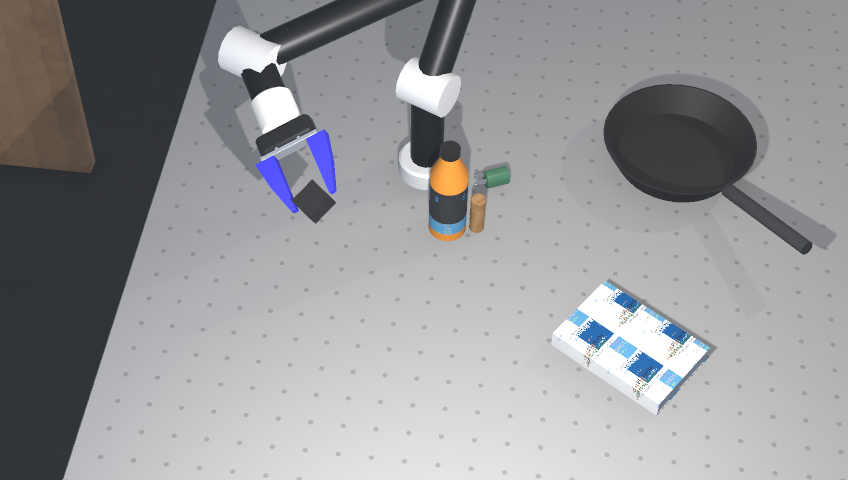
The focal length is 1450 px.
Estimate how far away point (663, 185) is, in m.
2.257
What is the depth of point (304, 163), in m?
2.282
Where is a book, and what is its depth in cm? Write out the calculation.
Location: (630, 347)
Endpoints: (576, 310), (685, 383)
Span in the image = √((685 - 576)² + (383 - 310)²) = 131 px
Real span ≈ 18.4 cm
Distance from the camera = focal length · real span / span in the image = 1450 · 18.4 / 131 = 203.7 cm
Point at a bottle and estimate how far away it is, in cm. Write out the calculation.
Location: (448, 194)
Endpoints: (429, 190), (467, 191)
Span in the image = √((467 - 429)² + (191 - 190)²) = 38 px
Real span ≈ 5.5 cm
Distance from the camera = focal length · real span / span in the image = 1450 · 5.5 / 38 = 209.9 cm
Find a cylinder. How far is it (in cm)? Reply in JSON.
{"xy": [477, 213], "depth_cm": 215.8}
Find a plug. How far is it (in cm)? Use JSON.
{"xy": [494, 177], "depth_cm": 223.5}
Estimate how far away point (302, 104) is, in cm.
236.6
